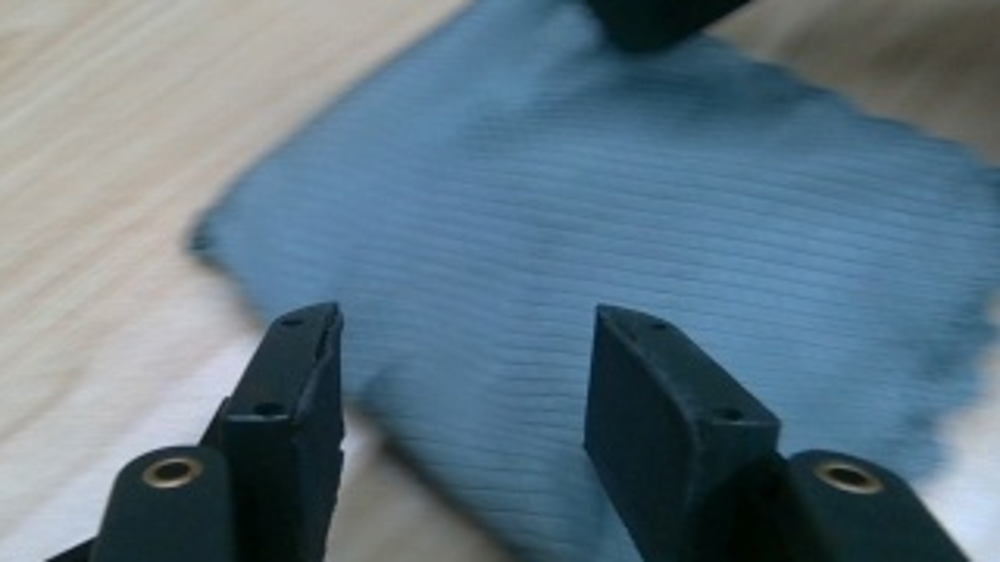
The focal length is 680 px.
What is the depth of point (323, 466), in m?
0.08
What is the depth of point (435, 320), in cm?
12.9
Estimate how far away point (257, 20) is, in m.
0.17
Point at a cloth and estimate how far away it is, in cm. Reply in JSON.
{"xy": [676, 241], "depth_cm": 13.7}
